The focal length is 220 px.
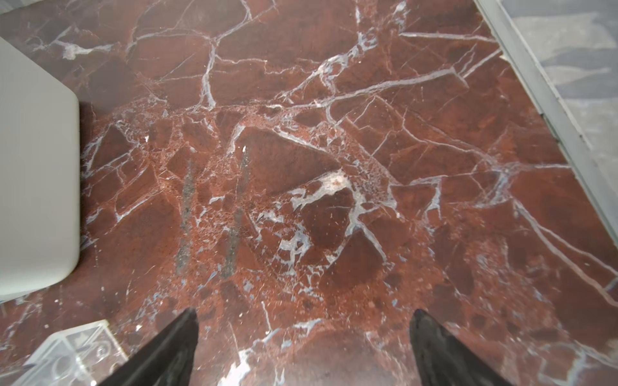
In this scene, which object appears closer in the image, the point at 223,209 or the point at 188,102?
the point at 223,209

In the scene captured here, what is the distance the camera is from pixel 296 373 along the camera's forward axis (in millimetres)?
152

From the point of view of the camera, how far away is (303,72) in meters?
0.213

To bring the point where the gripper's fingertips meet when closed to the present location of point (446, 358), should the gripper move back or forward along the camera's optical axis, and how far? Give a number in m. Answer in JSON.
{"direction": "back", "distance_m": 0.024}

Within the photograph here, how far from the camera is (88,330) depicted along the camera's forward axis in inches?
6.28

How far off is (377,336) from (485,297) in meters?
0.079

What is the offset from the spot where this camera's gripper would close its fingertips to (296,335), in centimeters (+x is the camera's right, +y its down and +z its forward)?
(-0.2, 4.6, 6.4)

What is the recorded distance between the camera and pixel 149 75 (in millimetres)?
233

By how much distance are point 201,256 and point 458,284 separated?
197 mm

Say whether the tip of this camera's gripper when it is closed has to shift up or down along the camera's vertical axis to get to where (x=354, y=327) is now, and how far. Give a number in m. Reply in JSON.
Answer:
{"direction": "down", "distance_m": 0.038}

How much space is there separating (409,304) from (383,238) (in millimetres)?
45

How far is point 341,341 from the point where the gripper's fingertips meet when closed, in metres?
0.082

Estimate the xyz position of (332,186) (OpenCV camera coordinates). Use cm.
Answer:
(2.7, -0.6, 18.2)

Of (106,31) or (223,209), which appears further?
(106,31)

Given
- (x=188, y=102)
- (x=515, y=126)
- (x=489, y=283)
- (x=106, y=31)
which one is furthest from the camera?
(x=106, y=31)

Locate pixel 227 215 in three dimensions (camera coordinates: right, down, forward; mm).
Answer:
(-63, 17, 186)

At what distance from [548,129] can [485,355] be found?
169mm

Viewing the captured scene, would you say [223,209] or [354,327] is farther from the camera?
[223,209]

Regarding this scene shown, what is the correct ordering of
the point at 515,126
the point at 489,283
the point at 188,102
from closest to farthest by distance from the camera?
the point at 489,283
the point at 515,126
the point at 188,102

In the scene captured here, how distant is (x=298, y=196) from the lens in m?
0.183

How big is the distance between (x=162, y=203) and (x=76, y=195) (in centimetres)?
8.2

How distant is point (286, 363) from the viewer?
15.4cm

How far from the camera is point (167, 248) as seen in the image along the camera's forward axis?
0.606 feet

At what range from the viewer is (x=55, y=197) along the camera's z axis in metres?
0.182

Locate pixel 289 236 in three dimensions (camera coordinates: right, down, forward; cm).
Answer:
(-0.9, 3.2, 17.6)

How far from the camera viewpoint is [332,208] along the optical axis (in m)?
0.178
